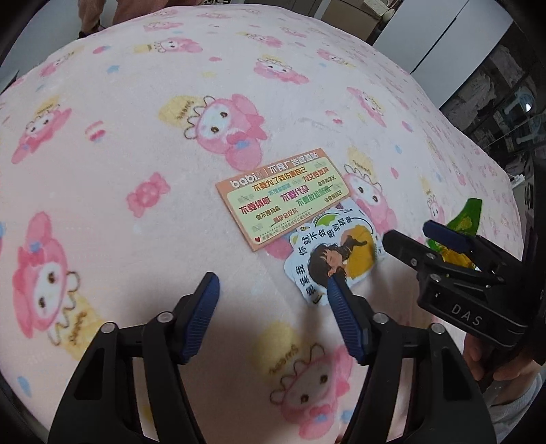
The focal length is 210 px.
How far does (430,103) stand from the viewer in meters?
0.65

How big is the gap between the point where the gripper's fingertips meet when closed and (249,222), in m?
0.04

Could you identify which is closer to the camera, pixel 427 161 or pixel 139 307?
pixel 139 307

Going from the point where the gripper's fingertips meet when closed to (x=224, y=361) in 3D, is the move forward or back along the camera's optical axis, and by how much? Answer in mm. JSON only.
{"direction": "back", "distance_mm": 30}

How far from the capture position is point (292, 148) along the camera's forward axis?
18.0cm

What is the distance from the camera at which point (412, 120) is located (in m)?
0.36

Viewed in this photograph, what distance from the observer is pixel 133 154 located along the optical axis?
0.13 m

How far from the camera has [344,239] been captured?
16.2 centimetres

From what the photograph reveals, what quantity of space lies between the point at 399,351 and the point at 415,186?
0.913 feet

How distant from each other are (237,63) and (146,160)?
7.68 inches

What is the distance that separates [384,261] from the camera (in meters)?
0.17

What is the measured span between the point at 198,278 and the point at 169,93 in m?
0.17

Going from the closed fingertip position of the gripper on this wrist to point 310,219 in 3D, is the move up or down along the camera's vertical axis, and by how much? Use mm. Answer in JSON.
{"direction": "up", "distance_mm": 37}

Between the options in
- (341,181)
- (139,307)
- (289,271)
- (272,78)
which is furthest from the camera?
(272,78)

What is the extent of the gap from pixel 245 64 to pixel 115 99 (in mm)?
173

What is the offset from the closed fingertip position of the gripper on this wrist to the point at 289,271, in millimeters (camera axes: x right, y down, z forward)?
(12, -2, 7)

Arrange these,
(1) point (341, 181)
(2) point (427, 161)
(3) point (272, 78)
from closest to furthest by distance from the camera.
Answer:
(1) point (341, 181)
(3) point (272, 78)
(2) point (427, 161)

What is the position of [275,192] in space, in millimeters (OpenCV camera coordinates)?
(3, -23, 155)

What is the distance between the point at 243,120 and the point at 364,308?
0.17m

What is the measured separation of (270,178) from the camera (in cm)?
15.8

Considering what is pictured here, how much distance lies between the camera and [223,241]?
0.423 feet

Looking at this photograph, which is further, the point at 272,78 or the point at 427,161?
the point at 427,161

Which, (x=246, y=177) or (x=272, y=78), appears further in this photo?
(x=272, y=78)

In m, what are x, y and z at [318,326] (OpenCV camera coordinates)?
(0.032, 0.071, 0.129)

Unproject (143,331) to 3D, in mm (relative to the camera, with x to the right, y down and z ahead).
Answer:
(-50, 42, 62)

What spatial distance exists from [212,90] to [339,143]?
0.481 feet

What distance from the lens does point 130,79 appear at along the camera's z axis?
150 mm
